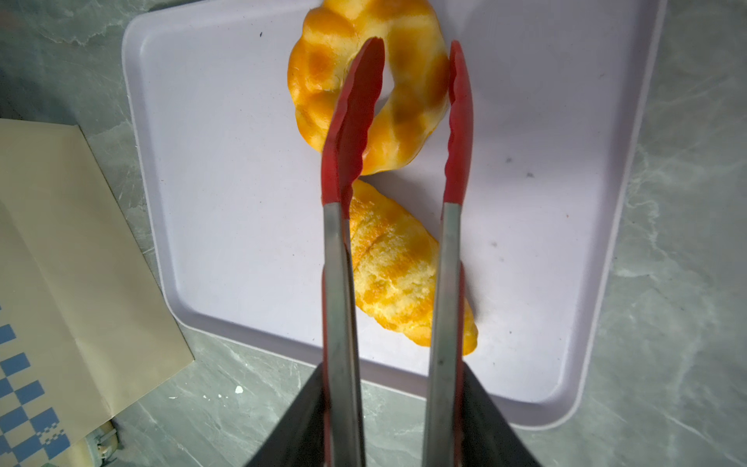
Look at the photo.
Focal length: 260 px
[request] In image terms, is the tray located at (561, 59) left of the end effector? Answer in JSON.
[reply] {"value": false}
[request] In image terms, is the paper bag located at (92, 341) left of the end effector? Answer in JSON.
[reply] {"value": true}
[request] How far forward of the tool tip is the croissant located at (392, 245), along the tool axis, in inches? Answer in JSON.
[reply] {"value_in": 2.7}
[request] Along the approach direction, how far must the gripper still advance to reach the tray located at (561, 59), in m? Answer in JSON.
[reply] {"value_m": 0.103}
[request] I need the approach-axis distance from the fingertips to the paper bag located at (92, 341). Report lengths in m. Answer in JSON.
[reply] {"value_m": 0.114}
